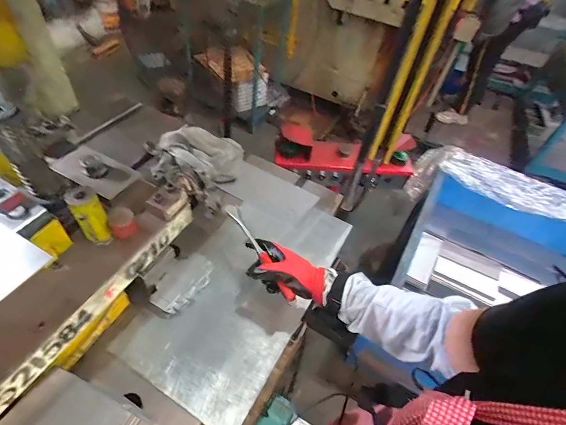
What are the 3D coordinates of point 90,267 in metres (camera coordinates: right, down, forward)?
(-0.311, 0.089, 0.537)

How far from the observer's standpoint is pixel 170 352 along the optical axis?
579 millimetres

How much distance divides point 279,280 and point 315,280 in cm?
5.7

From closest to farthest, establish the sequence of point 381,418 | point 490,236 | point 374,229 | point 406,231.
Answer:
point 381,418
point 490,236
point 406,231
point 374,229

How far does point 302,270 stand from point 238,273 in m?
0.191

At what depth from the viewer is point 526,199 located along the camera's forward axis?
150.1 cm

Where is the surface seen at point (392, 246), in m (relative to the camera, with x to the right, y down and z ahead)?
(0.622, 0.194, 1.887)

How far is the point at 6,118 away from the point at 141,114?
0.649m

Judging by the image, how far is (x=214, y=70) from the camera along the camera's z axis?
2.623 metres

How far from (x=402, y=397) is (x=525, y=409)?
35.6 cm

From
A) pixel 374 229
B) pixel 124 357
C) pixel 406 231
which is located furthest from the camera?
pixel 374 229

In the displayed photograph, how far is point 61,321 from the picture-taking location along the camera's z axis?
476mm

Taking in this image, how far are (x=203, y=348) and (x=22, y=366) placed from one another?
0.842 feet

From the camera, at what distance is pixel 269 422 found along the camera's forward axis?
1165 millimetres

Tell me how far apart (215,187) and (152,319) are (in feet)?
1.141

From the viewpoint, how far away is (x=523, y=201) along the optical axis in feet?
4.933

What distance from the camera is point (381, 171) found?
1358 millimetres

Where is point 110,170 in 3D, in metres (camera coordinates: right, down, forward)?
(-0.328, -0.081, 0.631)

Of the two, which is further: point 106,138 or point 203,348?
point 106,138

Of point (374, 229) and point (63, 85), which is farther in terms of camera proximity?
point (374, 229)

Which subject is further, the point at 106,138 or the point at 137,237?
the point at 106,138

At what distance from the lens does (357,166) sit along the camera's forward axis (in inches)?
53.81

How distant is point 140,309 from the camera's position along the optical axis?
618mm
